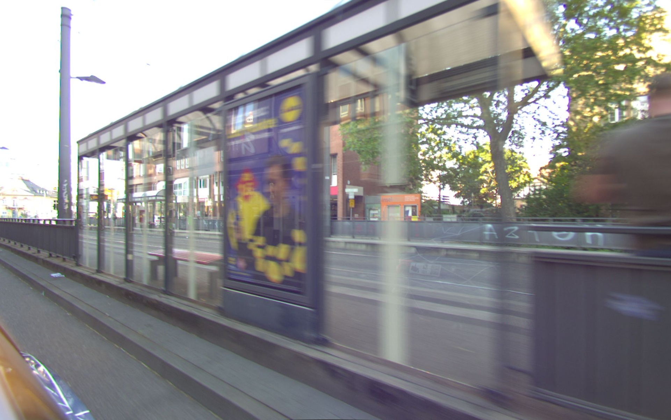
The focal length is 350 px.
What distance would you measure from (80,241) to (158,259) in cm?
154

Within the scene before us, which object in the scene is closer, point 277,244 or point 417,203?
point 417,203

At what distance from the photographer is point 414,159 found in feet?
7.46

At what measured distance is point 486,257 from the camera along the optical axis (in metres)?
10.0

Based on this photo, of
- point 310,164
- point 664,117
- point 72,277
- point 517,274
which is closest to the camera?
point 664,117

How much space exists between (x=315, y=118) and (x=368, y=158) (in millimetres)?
596

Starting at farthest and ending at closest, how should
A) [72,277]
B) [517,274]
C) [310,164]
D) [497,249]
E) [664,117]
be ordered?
[497,249], [517,274], [72,277], [310,164], [664,117]

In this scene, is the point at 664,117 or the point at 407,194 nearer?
the point at 664,117

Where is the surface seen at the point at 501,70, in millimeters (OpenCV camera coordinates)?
(921, -723, 1880)

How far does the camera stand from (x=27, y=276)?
7.40 metres

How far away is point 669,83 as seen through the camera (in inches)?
61.2

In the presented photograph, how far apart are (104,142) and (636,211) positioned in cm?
715

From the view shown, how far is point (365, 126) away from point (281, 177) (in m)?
0.97

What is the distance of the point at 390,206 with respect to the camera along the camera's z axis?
7.84ft

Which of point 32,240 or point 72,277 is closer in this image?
point 72,277

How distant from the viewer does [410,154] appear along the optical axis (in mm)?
2268

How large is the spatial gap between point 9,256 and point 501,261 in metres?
15.0

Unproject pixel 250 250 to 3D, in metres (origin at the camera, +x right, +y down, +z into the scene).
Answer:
(-3.06, 1.56, 13.35)

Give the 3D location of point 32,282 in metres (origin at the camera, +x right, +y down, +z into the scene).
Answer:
(-5.87, 1.41, 6.87)

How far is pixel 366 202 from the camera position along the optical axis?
2.42 metres

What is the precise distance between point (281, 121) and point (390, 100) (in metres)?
1.09

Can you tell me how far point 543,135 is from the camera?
1949 centimetres

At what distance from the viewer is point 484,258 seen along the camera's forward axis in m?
10.1
